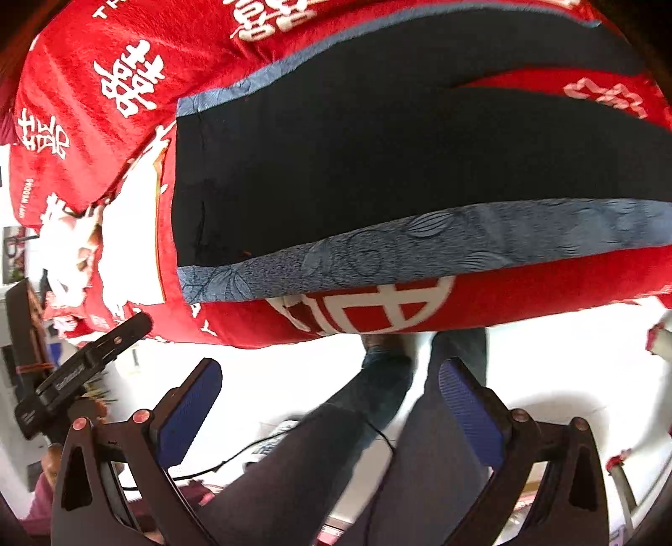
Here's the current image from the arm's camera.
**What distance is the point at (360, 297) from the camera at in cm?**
29.7 cm, roughly.

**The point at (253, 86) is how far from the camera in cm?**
30.7 cm from the camera.

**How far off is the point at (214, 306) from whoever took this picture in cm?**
39.0 cm, roughly.

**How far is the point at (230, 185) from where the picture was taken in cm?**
Looks like 32.7 cm.

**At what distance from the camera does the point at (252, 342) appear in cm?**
About 41.0 cm.

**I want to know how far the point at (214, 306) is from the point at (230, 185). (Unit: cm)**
About 19.2 cm apart.

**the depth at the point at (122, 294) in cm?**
I'd say 54.1 cm.

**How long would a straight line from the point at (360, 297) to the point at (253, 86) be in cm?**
My estimate is 36.9 cm.

